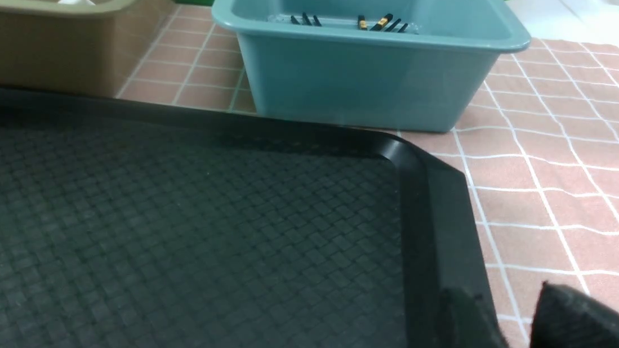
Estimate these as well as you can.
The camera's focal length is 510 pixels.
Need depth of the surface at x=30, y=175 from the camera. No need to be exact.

The camera depth at the surface at x=30, y=175 is 14 inches.

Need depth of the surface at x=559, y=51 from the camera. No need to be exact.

The camera depth at the surface at x=559, y=51 is 24 inches.

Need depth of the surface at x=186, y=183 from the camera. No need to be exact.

The camera depth at the surface at x=186, y=183 is 14 inches.

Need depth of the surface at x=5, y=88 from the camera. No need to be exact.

The camera depth at the surface at x=5, y=88 is 16 inches.

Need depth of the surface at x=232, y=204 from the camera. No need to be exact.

The camera depth at the surface at x=232, y=204 is 13 inches.

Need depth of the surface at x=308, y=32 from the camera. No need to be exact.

The camera depth at the surface at x=308, y=32 is 14 inches.

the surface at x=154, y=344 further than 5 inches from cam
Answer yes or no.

yes

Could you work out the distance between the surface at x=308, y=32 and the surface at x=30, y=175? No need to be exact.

The actual distance between the surface at x=308, y=32 and the surface at x=30, y=175 is close to 8 inches.

